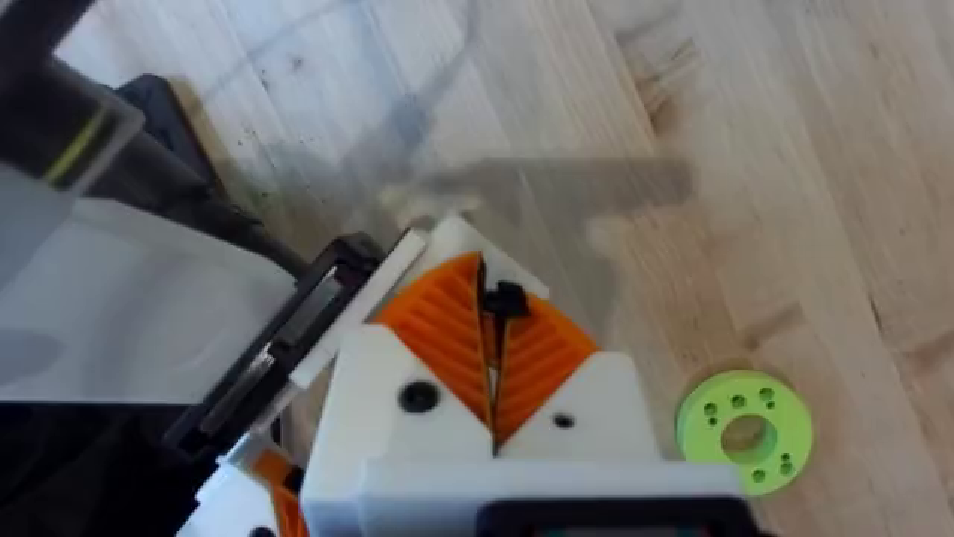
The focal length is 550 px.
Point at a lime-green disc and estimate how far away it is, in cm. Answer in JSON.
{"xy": [740, 394], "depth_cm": 37.1}
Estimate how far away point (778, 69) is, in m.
0.36
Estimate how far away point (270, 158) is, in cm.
38.2
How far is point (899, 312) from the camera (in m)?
0.38
